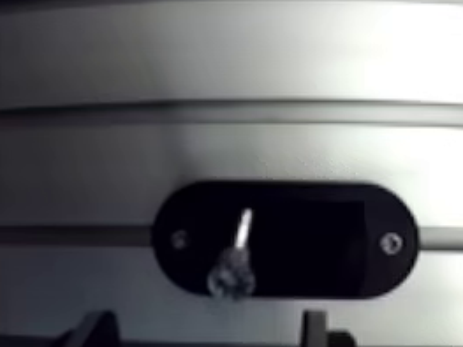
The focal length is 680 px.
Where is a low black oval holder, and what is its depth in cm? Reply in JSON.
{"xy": [333, 229], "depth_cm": 25.4}
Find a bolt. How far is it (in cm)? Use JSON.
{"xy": [391, 242], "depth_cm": 26.0}
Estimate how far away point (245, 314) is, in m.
0.276
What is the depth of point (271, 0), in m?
0.248
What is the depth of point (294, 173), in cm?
26.4
